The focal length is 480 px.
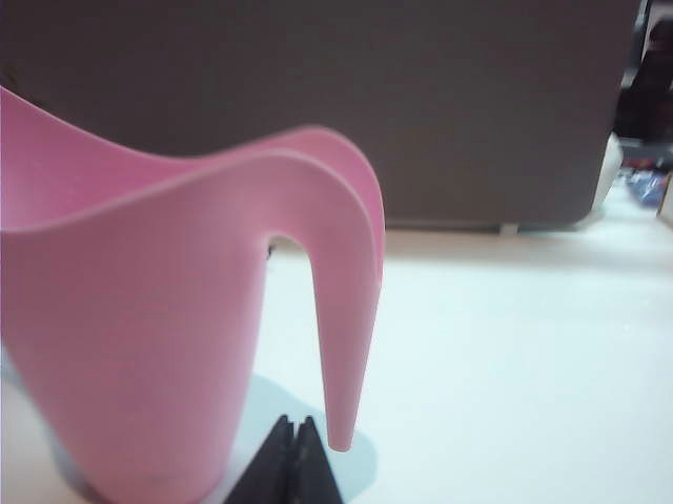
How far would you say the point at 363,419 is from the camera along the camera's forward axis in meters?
0.355

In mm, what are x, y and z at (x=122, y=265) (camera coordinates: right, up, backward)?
(-88, -6, -191)

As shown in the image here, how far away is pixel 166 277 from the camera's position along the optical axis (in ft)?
0.648

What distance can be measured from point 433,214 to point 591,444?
405mm

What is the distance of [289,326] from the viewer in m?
0.470

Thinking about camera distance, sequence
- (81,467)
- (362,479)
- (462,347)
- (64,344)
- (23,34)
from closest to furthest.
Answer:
(64,344)
(81,467)
(362,479)
(462,347)
(23,34)

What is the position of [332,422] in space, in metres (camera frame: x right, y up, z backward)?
(-0.005, -0.089, -0.248)

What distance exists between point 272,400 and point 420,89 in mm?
432

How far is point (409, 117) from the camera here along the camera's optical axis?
630 millimetres

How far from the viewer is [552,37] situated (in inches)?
22.71

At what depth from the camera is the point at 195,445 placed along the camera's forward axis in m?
0.258

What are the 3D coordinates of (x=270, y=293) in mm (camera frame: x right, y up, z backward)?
(-80, -48, -532)

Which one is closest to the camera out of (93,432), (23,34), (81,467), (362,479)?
(93,432)

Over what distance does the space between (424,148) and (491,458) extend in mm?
428

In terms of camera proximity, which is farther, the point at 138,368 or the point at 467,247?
the point at 467,247

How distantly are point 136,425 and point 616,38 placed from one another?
2.108 feet

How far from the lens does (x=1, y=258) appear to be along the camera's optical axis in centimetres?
19.1

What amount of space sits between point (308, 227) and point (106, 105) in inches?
22.71

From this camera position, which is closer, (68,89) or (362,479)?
(362,479)

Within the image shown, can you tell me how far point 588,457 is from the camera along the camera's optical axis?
32.5cm

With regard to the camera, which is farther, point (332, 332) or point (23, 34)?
point (23, 34)

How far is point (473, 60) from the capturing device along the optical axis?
1.949 ft

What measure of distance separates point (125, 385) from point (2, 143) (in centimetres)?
14.0
